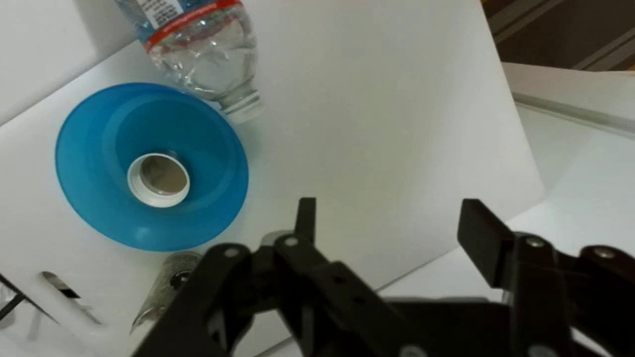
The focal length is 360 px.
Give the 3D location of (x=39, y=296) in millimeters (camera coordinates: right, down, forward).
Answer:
(-243, 101, 316)

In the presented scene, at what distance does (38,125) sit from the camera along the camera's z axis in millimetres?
263

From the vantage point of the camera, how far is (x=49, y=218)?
29.0 centimetres

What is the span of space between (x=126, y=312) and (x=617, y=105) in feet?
1.731

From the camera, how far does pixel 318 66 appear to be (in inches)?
10.64

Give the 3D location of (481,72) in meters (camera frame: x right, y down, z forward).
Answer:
(0.127, -0.085, 0.286)

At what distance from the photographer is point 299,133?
288 millimetres

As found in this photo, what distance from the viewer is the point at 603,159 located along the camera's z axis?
34.1 centimetres

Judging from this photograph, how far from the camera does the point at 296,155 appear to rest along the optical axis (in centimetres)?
29.4

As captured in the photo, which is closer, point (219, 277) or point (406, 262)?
point (219, 277)

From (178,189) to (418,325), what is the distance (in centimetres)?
24.4

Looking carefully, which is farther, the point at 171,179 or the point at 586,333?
the point at 171,179

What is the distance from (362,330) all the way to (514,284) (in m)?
0.046

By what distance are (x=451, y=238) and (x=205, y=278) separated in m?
0.289

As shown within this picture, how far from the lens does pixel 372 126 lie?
0.293 metres

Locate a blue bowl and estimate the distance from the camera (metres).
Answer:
(94, 163), 0.254 metres

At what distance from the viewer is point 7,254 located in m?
0.298

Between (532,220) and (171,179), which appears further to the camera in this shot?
(532,220)
